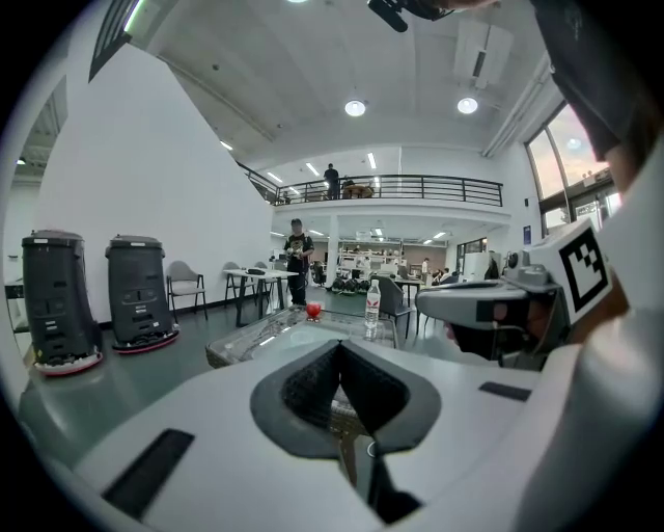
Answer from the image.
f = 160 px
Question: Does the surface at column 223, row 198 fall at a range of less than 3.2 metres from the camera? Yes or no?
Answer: yes

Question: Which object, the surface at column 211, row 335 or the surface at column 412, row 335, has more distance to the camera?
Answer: the surface at column 412, row 335

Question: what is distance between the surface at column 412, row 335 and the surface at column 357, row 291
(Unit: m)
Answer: 2.37 metres

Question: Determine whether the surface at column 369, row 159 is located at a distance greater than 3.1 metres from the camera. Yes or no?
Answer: yes

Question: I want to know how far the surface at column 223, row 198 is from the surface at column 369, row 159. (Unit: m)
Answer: 5.87 metres

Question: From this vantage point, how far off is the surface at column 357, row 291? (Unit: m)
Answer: 4.26 metres

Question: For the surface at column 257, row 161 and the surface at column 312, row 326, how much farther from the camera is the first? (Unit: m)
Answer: 5.35 metres

